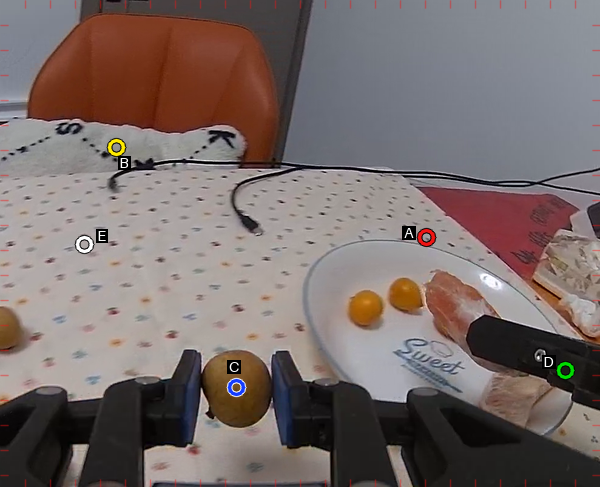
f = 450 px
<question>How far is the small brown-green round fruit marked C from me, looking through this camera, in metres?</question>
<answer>0.129 m</answer>
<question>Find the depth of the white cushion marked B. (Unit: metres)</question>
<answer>0.712 m</answer>
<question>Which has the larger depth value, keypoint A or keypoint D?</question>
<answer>keypoint A</answer>
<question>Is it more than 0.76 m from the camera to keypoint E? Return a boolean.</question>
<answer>false</answer>
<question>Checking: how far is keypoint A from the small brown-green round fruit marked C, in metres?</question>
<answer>0.393 m</answer>
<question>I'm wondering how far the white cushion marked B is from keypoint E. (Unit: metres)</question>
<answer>0.433 m</answer>
